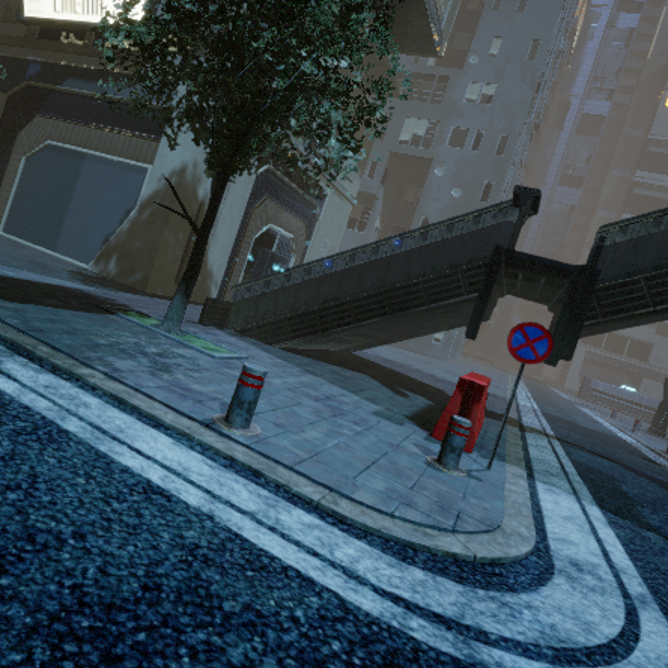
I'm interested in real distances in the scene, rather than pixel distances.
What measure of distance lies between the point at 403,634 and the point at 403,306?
7.28 metres

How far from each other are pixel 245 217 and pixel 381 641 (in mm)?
14363

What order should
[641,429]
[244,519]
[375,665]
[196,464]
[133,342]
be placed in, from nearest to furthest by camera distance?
1. [375,665]
2. [244,519]
3. [196,464]
4. [133,342]
5. [641,429]

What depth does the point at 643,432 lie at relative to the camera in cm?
2539

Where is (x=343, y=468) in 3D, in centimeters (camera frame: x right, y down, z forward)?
(7, 114, 428)

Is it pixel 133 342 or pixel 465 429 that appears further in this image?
pixel 133 342

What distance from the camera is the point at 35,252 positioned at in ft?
42.2

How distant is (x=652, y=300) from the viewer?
8075mm

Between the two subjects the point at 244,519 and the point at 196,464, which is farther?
the point at 196,464

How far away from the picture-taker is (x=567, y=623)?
3151mm

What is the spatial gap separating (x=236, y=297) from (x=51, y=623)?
919cm

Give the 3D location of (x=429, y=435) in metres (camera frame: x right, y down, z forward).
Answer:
(1.29, 1.37, 6.86)

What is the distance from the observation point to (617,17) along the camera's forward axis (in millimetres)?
62529

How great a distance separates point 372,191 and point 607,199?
5331 cm

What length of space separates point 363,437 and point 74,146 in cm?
1307

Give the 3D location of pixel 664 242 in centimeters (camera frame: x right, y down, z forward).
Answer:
(537, -152, 812)

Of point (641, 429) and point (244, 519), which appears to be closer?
point (244, 519)

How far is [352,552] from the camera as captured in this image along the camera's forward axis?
3.02 meters

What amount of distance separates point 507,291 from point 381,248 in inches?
177

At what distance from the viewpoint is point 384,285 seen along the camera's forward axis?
31.3ft

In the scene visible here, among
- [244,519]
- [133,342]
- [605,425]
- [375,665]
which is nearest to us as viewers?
[375,665]

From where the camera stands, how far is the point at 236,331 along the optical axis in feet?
34.7

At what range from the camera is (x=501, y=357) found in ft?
223
